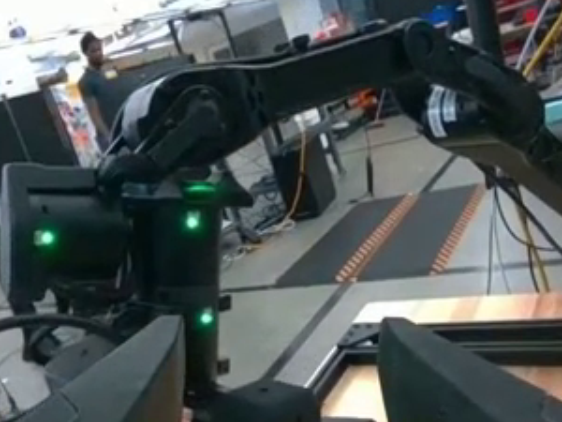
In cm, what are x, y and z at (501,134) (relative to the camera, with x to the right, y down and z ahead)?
(16.1, -5.6, 46.5)

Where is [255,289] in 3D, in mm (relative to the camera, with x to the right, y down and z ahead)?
(-156, 465, 3566)

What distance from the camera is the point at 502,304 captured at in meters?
0.833

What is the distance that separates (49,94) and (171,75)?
4.905 metres

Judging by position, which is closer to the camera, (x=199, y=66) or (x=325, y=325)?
(x=199, y=66)

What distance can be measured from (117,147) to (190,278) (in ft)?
0.315

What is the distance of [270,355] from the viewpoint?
2728 mm

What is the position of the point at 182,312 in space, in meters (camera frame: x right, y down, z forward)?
(-0.057, 0.059, 0.346)

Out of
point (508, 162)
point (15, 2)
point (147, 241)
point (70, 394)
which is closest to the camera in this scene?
point (70, 394)

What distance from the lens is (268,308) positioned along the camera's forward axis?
3.262m

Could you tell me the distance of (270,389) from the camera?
342mm

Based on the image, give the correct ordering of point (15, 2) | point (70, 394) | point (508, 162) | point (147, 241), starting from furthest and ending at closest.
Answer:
point (15, 2), point (508, 162), point (147, 241), point (70, 394)

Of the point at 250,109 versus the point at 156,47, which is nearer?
the point at 250,109

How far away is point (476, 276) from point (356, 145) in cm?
281.3

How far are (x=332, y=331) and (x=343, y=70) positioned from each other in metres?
2.460

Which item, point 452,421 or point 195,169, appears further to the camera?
point 195,169

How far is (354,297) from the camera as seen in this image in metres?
3.044

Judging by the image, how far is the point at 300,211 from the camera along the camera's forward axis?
4699 millimetres

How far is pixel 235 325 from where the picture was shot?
10.454ft

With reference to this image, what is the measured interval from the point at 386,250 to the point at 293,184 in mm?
1377

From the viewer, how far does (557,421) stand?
0.227 ft

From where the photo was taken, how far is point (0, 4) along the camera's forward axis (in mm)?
4583

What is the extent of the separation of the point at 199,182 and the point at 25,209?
100mm
